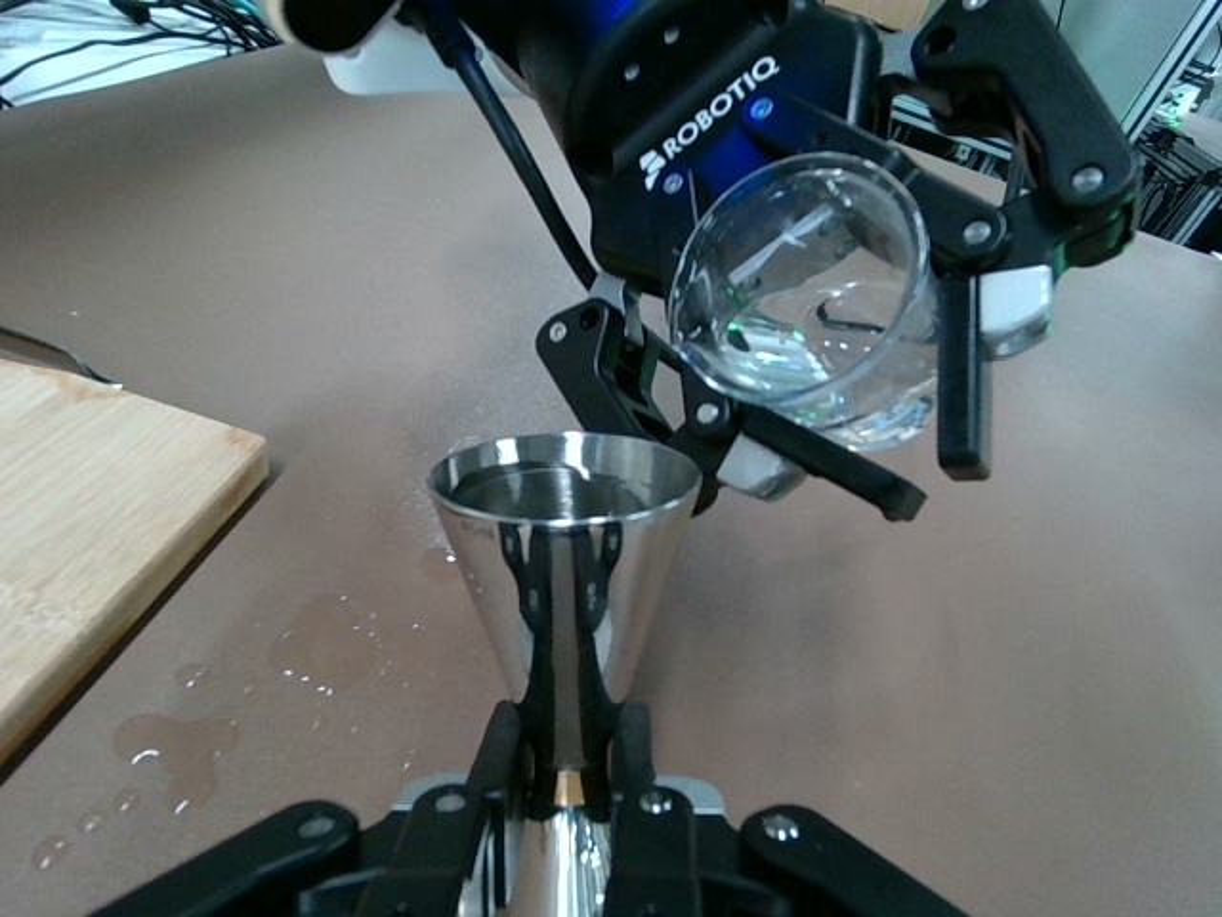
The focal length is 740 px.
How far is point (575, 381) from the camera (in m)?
0.203
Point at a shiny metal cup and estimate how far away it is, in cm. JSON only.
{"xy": [564, 545], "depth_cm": 10.9}
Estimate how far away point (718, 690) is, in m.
0.270
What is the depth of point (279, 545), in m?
0.267
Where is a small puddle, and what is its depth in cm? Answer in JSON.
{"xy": [182, 736], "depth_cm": 20.9}
